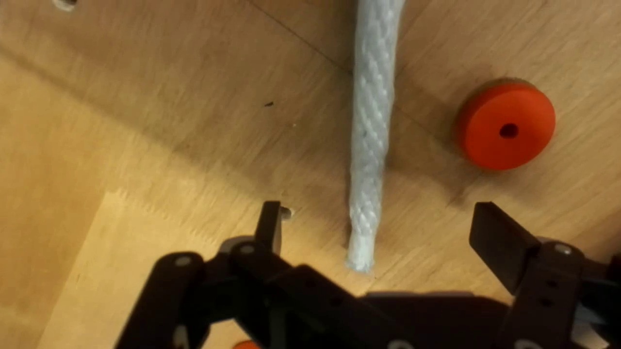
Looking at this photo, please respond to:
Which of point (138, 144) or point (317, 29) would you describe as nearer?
point (317, 29)

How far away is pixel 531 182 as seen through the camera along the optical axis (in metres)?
0.174

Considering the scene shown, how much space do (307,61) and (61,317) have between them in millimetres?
252

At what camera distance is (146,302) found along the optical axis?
9.0 cm

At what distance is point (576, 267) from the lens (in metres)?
0.105

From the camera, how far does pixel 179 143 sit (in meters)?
0.175

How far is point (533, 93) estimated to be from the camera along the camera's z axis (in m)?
0.144

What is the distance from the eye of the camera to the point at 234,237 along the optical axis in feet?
0.655

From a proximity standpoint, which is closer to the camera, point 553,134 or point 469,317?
point 469,317

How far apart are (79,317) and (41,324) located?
34mm

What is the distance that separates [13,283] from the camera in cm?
23.7

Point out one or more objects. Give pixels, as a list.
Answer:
- rope (372, 121)

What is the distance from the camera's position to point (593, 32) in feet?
0.460

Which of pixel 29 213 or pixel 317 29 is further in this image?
pixel 29 213

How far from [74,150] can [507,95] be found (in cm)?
20.4

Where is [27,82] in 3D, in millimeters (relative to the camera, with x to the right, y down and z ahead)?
(-130, -43, 163)

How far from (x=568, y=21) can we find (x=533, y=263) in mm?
101

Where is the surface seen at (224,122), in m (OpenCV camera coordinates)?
(-0.041, -0.025, 0.168)
